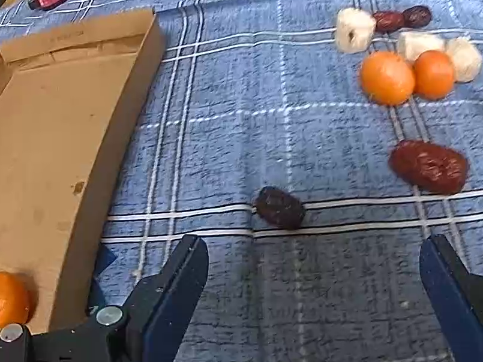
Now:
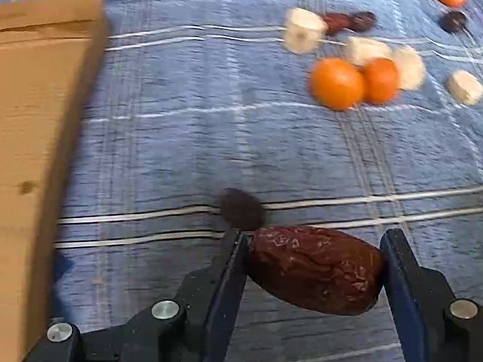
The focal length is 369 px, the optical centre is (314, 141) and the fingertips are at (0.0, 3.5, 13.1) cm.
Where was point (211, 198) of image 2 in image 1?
[251, 197]
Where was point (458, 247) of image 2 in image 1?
out of view
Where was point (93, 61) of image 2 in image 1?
[148, 72]
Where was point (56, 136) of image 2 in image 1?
[104, 138]
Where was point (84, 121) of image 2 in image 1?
[138, 127]
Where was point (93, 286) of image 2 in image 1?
[131, 278]
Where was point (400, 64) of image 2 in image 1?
[455, 56]
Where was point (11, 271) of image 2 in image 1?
[55, 262]
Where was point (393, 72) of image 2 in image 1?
[447, 65]
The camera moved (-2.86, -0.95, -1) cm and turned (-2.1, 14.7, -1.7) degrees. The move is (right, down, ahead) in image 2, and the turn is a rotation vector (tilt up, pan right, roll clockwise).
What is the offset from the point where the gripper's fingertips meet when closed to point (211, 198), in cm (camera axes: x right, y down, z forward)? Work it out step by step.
In image 1: (251, 197)
Lens distortion: small
Without the rotation = (251, 197) rotated by (2.1, -14.7, 1.7) degrees = (146, 184)
Parallax in x = 146 − 211 = -65 px
Pixels from centre = 146 − 314 = -168 px
Depth = (focal length × move right − pixels from centre × move ahead) / parallax = (369 × (-2.86) − (-168) × (-1)) / (-65) = (-1055.34 − 168) / (-65) = -1223.34 / (-65) = 18.8 cm
Right of the camera ≈ -5.5 cm
Down from the camera ≈ 3.0 cm
From the fingertips = (right, down, depth) − fingertips = (-5.5, 3.0, 18.8) − (0.0, 3.5, 13.1) = (-5.5, -0.5, 5.7) cm
Would closing now pinch that exact spot? no
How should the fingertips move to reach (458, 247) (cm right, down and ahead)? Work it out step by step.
In image 1: out of view, so can't triangulate
Estimated depth ≈ 20.7 cm
Right of the camera ≈ 8.8 cm
Down from the camera ≈ 6.5 cm
From the fingertips = (right, down, depth) − fingertips = (8.8, 6.5, 20.7) − (0.0, 3.5, 13.1) = (8.8, 3.0, 7.6) cm
Would closing now pinch that exact spot? no
